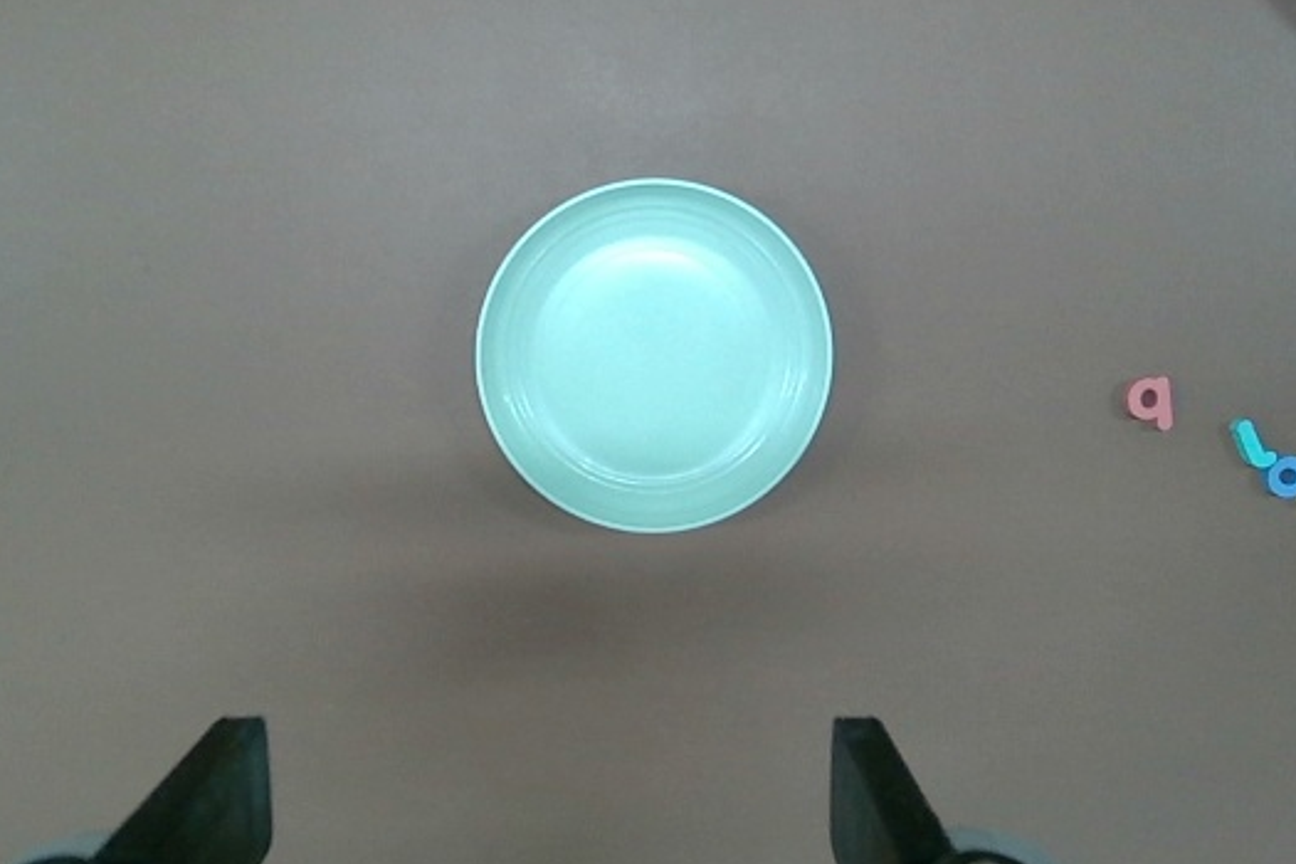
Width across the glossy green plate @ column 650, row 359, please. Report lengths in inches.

about 7.7 in

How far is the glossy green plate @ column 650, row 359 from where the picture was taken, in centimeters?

about 54.9 cm

